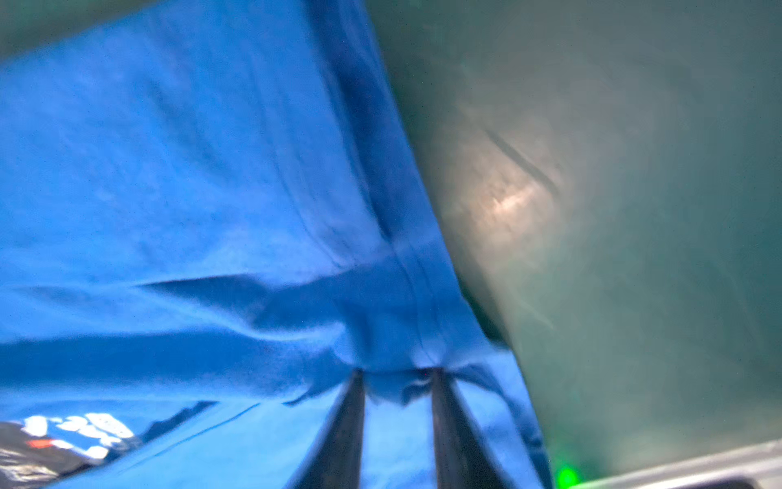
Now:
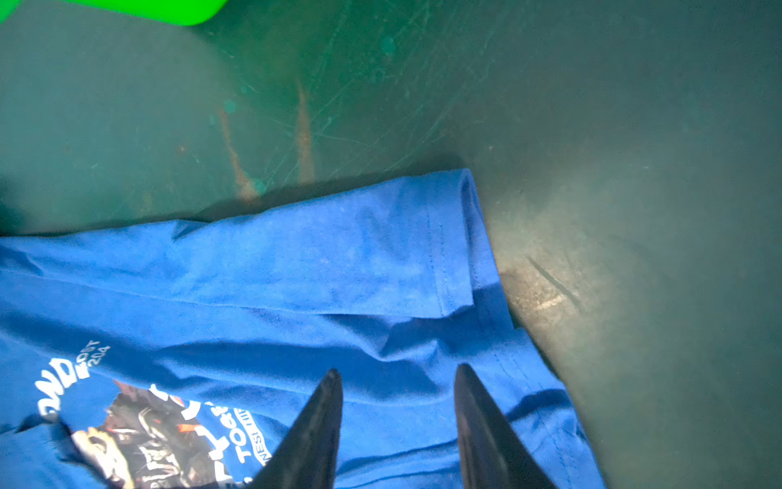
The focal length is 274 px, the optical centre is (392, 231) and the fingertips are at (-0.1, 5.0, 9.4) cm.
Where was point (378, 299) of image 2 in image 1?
[225, 251]
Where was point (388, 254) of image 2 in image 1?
[206, 170]
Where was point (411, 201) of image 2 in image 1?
[214, 44]
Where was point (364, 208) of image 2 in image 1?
[135, 74]
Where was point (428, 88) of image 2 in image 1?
out of view
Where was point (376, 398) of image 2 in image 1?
[261, 394]
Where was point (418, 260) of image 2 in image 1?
[260, 175]
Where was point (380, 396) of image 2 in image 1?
[266, 391]
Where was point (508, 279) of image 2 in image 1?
[448, 169]
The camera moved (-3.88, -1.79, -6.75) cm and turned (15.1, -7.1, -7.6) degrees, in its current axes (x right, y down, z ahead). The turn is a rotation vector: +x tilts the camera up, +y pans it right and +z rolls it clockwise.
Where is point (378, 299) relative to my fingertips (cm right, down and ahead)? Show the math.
Same point in image 1: (225, 251)
Lens distortion: small
With the camera's turn undone = (225, 251) rotated by (-15.1, 7.1, 7.6) degrees = (257, 303)
Shift in x = 257 − 378 = -121 px
Pixels from centre = 257 − 392 = -135 px
Depth = (focal length × move right − pixels from centre × move ahead) / shift = (274 × (-3.88) − (-135) × (-6.75)) / (-121) = (-1063.12 − 911.25) / (-121) = -1974.37 / (-121) = 16.3 cm
Right of the camera ≈ -0.8 cm
Down from the camera ≈ 3.8 cm
From the fingertips = (right, down, depth) − fingertips = (-0.8, 3.8, 16.3) − (-0.1, 5.0, 9.4) = (-0.7, -1.2, 6.9) cm
If I closed now, would that point be between the fingertips? no
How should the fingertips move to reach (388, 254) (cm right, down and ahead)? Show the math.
Same point in image 1: (206, 170)
Lens distortion: small
With the camera's turn undone = (206, 170) rotated by (-15.1, 7.1, 7.6) degrees = (261, 225)
Shift in x = 261 − 388 = -127 px
Pixels from centre = 261 − 392 = -131 px
Depth = (focal length × move right − pixels from centre × move ahead) / shift = (274 × (-3.88) − (-131) × (-6.75)) / (-127) = (-1063.12 − 884.25) / (-127) = -1947.37 / (-127) = 15.3 cm
Right of the camera = (x − centre x) × depth / focal length = (388 − 392) × 15.3 / 274 = -0.2 cm
Down from the camera = (y − centre y) × depth / focal length = (254 − 231) × 15.3 / 274 = 1.3 cm
From the fingertips = (right, down, depth) − fingertips = (-0.2, 1.3, 15.3) − (-0.1, 5.0, 9.4) = (-0.1, -3.7, 5.9) cm
If I closed now, would that point be between the fingertips? no
